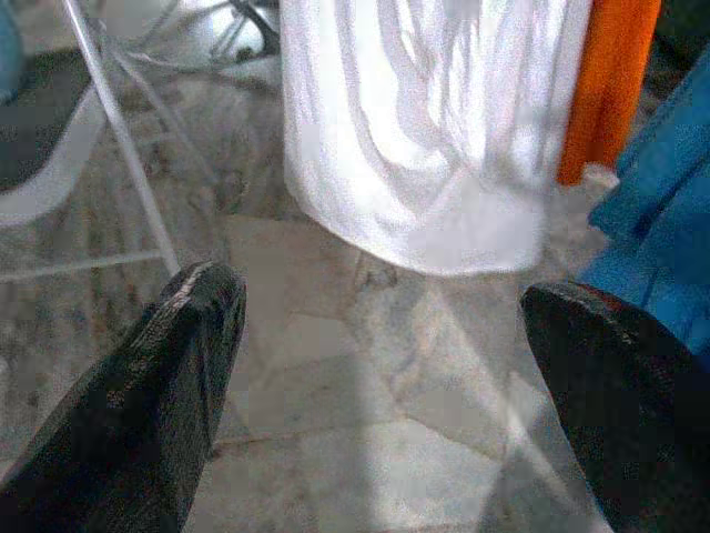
Q1. Work out which of point column 252, row 478 and point column 259, row 261 is closer to the camera.
A1. point column 252, row 478

Q2. If I drew a straight line from point column 259, row 261 to point column 518, row 356, how long would it be (centimeters)?
A2. 52.3 cm

Q3. How much is the distance from point column 409, row 401 to point column 252, row 478 (centimeters)?
A3. 27.7 cm

Q4. Straight-line distance, point column 427, row 363 to point column 342, row 480 (centimeters)?
A4. 23.1 cm

